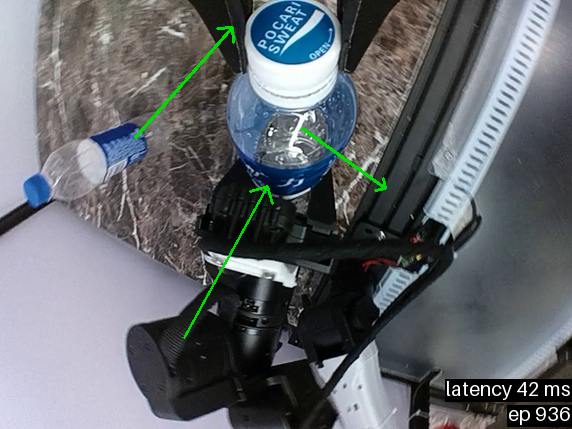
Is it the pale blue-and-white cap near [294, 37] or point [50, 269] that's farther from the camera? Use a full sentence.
In this photo, of the pale blue-and-white cap near [294, 37] and point [50, 269], the more distant one is point [50, 269].
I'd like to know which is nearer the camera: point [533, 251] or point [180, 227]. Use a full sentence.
In the depth comparison of point [533, 251] and point [180, 227], the closer one is point [533, 251].
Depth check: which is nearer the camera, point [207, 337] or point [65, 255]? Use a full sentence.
From the camera's viewpoint, the closer of point [207, 337] and point [65, 255] is point [207, 337].
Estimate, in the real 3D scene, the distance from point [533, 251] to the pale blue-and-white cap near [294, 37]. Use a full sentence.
The actual distance between point [533, 251] and the pale blue-and-white cap near [294, 37] is close to 17.7 inches.
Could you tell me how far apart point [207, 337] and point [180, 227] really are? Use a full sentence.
A string stretched from point [207, 337] to point [180, 227] would measure 14.1 inches.
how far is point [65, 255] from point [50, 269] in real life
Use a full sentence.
The distance of point [50, 269] from point [65, 255] is about 2.0 inches.
